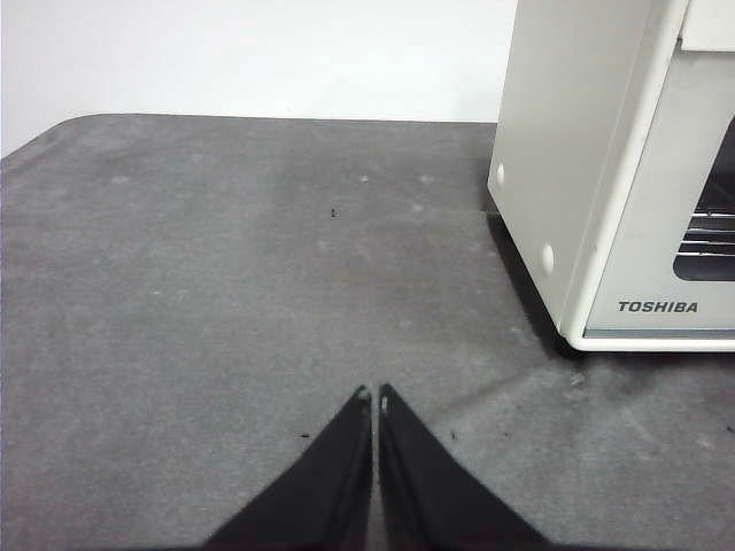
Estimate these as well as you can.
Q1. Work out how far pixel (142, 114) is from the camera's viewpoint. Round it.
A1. Approximately 27 in.

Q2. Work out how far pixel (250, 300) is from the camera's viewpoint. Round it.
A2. Approximately 14 in.

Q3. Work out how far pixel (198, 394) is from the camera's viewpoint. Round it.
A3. Approximately 11 in.

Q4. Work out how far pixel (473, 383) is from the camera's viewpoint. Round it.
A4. Approximately 11 in.

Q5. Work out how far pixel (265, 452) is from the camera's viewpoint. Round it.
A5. Approximately 10 in.

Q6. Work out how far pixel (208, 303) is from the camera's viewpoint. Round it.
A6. Approximately 14 in.

